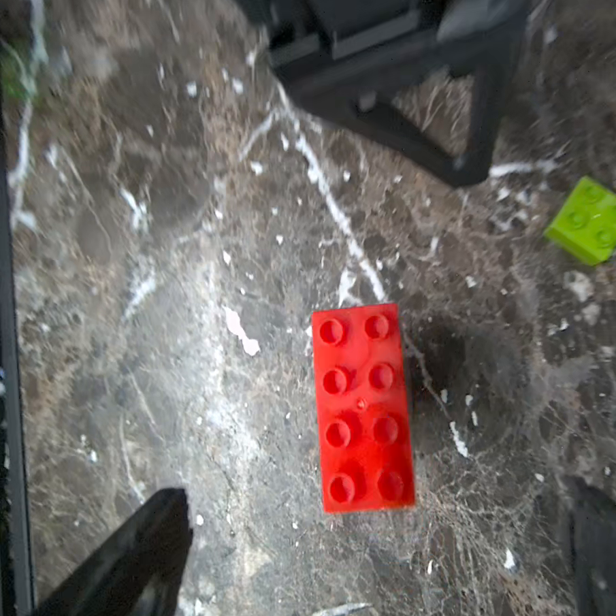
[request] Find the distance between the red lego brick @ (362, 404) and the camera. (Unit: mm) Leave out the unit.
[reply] 159
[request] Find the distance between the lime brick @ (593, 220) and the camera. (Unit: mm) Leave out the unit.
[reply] 239
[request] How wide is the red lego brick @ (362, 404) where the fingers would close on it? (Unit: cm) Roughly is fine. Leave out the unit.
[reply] 3
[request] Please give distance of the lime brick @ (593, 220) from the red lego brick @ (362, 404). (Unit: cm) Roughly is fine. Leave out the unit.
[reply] 16
